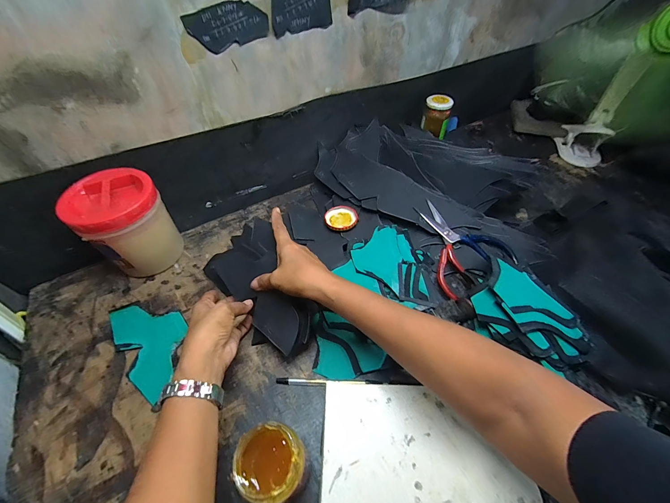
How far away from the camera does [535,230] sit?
476mm

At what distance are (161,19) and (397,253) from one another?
0.472 m

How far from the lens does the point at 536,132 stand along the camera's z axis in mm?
785

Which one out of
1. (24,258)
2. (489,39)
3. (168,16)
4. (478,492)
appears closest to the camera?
(478,492)

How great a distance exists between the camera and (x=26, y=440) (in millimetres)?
341

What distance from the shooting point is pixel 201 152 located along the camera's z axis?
1.725ft

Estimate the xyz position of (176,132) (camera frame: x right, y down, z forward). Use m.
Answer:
(-0.272, -0.205, 0.487)

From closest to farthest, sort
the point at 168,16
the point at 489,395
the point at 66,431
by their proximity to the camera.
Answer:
the point at 489,395
the point at 66,431
the point at 168,16

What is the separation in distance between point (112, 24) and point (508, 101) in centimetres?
85.7

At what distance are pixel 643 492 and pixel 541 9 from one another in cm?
91.0

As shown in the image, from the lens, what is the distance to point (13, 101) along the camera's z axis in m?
0.373

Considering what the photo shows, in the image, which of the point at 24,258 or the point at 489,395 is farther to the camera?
the point at 24,258

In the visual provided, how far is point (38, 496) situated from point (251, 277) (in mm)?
321

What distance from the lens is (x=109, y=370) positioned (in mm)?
393

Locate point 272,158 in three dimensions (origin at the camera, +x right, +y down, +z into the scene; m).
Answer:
(-0.132, -0.196, 0.597)

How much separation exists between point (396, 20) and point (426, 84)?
164 millimetres

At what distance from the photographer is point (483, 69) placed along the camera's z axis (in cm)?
69.3

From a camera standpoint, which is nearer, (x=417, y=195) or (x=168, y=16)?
(x=168, y=16)

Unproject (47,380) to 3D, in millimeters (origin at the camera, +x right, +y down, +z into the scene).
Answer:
(-389, 174, 384)

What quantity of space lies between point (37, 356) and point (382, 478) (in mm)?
495

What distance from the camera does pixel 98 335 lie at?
0.423m

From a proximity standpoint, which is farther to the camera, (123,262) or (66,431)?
(123,262)

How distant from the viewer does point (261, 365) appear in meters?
0.394
